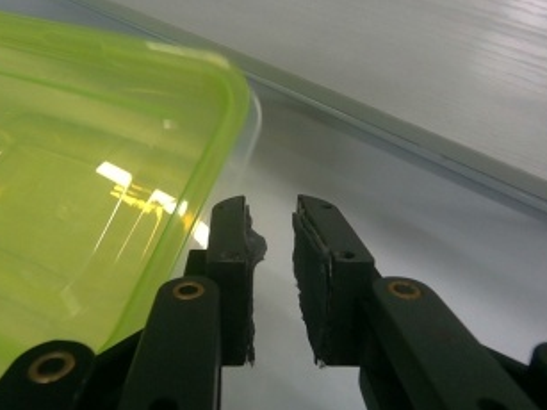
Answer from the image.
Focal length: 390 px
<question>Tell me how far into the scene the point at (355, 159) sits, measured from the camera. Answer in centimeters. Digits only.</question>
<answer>16.4</answer>
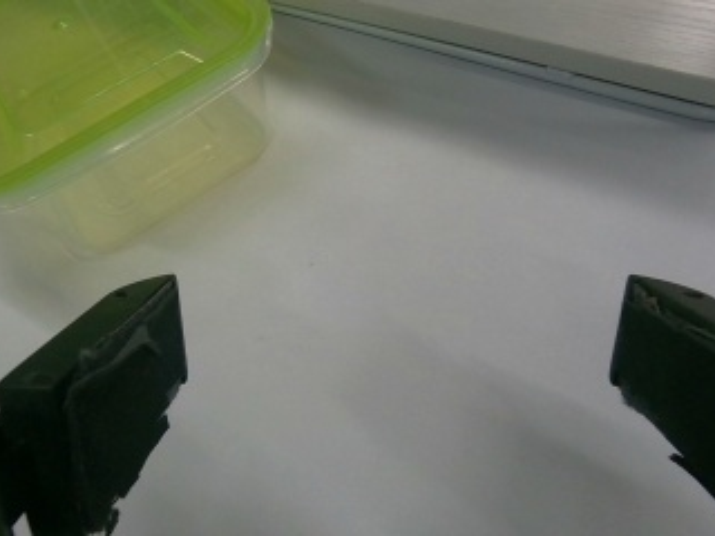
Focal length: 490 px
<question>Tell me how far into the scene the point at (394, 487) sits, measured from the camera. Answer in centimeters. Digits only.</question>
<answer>12.0</answer>
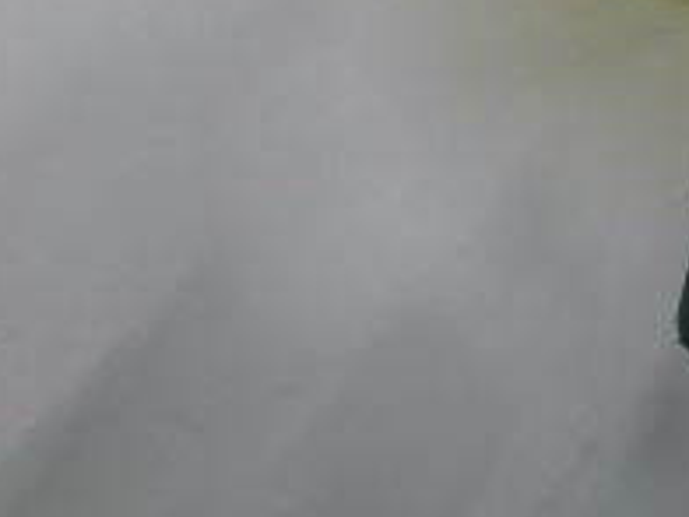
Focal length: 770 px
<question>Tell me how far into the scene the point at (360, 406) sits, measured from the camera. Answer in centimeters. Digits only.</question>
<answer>12.4</answer>
